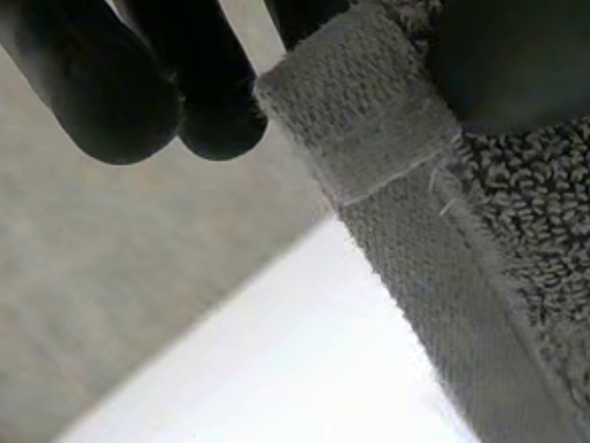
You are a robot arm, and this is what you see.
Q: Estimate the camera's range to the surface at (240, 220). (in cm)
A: It's about 75.8 cm away.
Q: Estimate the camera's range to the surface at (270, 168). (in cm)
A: It's about 75.3 cm away.
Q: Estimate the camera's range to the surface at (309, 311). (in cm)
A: It's about 59.8 cm away.
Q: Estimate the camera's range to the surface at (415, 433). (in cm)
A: It's about 38.6 cm away.
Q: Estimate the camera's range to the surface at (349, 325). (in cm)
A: It's about 53.1 cm away.
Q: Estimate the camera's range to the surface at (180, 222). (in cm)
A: It's about 74.8 cm away.
